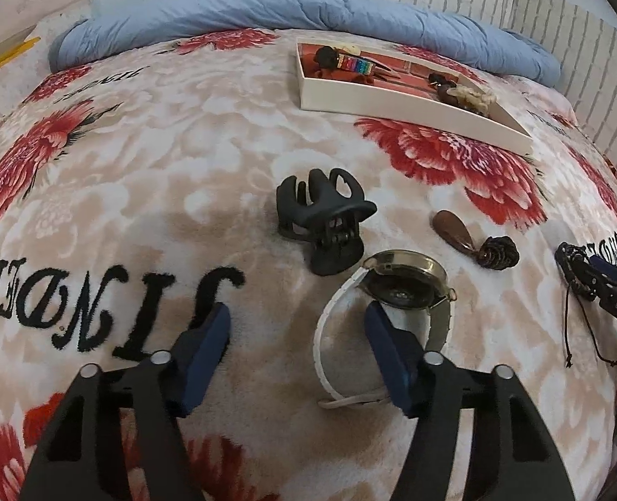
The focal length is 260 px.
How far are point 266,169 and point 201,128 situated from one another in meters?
0.085

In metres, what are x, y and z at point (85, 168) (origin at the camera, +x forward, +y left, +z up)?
(0.162, 0.198, 0.071)

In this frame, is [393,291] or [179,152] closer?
[393,291]

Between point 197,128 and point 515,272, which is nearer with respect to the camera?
point 515,272

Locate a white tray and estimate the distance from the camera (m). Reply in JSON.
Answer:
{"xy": [406, 113], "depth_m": 0.232}

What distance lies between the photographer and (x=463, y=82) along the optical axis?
367 mm

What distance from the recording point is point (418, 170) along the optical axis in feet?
0.647

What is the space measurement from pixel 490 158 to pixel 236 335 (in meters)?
0.311

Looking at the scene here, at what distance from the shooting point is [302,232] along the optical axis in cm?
14.0

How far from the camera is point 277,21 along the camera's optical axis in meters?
0.521

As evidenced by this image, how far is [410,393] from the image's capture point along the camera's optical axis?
0.066 metres

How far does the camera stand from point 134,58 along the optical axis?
393mm

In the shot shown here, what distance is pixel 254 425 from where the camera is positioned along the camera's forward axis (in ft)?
0.291

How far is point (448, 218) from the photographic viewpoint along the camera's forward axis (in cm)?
16.3

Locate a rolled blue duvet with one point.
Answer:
[296,14]

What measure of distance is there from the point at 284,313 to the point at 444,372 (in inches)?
2.98

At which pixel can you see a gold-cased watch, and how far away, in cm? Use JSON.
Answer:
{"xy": [402, 283], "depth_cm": 11.8}

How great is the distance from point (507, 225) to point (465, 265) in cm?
7.9

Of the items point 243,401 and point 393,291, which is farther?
point 393,291

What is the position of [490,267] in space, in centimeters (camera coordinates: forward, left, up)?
(14.7, -12.3, -1.3)
